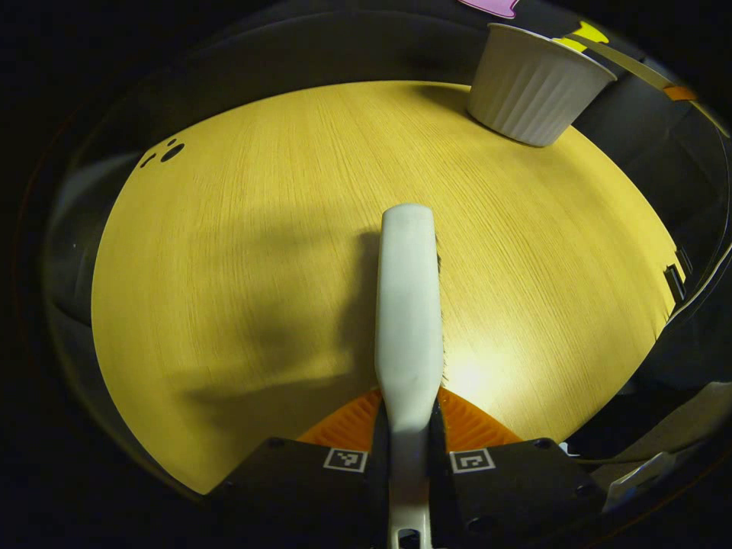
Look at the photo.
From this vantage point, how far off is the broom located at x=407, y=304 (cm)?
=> Estimated at 12.2 cm.
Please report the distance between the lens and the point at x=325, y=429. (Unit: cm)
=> It's 9.2 cm away.
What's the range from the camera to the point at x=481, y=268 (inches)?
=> Estimated at 7.4 in.
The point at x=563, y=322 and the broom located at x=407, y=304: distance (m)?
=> Around 0.168 m.
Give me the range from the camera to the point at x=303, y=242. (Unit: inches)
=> It's about 8.0 in away.
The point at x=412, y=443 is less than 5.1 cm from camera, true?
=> no
